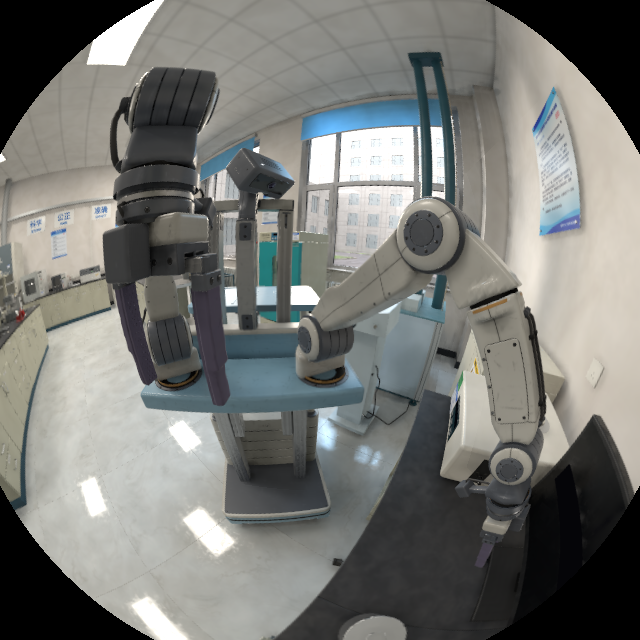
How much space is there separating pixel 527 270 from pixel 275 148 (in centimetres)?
448.0

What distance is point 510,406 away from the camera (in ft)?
0.501

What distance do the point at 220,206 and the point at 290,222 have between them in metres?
0.197

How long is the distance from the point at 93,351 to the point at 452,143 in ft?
17.268

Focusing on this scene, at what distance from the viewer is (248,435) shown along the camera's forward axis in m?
0.901

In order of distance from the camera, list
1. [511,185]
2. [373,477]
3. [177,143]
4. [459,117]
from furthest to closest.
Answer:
[459,117] → [511,185] → [373,477] → [177,143]

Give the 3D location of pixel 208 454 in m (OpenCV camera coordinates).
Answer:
(-0.796, 0.960, 1.199)

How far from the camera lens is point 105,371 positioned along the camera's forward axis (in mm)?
1726

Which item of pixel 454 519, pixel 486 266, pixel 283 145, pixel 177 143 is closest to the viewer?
pixel 177 143

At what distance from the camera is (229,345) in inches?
21.78

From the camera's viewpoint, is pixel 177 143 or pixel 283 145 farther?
pixel 283 145

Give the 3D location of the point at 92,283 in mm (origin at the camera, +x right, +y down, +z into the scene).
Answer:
(-5471, -878, 3095)

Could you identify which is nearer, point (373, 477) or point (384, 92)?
point (373, 477)

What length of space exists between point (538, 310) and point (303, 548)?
6.520 feet

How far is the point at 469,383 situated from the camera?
0.627 m

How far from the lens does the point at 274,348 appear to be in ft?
1.919

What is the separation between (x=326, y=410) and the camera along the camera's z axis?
5.853ft

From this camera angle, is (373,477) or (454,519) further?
(373,477)

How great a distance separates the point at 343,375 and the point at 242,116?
483.7 cm

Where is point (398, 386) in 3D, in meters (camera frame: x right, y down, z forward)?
(0.736, 0.623, 1.880)

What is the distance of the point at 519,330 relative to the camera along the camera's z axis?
0.145m

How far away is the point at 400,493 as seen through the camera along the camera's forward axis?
423 mm

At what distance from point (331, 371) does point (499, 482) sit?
43.9cm
